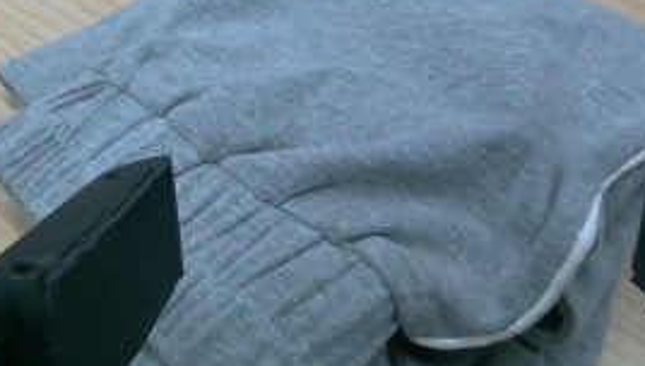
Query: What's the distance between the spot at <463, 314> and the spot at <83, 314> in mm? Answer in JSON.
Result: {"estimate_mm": 78}
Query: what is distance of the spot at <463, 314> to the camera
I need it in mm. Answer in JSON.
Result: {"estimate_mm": 115}
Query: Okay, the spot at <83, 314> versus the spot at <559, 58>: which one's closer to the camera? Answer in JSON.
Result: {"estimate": "spot at <83, 314>"}
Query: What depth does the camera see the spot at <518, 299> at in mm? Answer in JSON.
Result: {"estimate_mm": 116}
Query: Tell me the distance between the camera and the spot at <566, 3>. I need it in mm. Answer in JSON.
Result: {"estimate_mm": 165}
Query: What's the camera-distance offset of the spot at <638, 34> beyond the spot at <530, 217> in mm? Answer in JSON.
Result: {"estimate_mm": 41}
